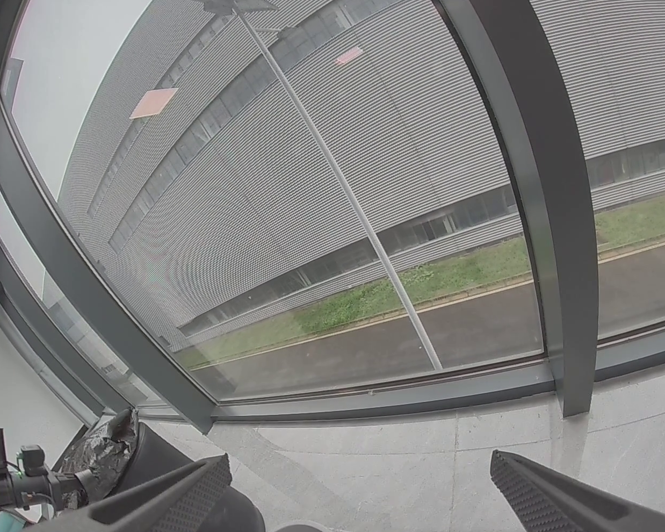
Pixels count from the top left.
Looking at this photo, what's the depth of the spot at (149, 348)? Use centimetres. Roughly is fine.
Approximately 108 cm.

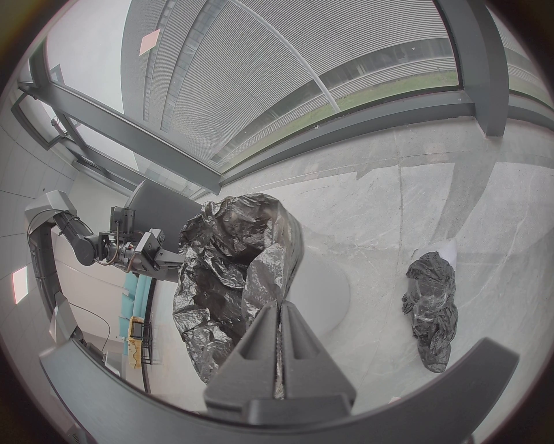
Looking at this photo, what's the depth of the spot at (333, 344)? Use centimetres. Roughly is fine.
Approximately 25 cm.

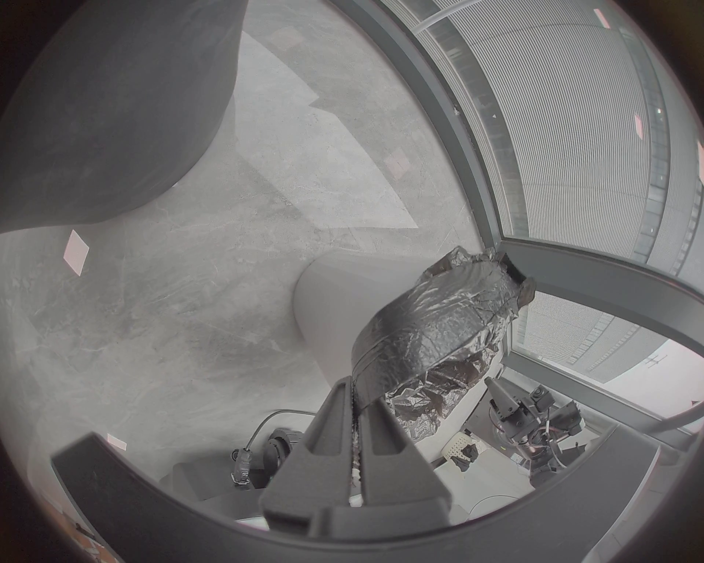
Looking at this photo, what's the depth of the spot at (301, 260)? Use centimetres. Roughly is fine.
Approximately 31 cm.

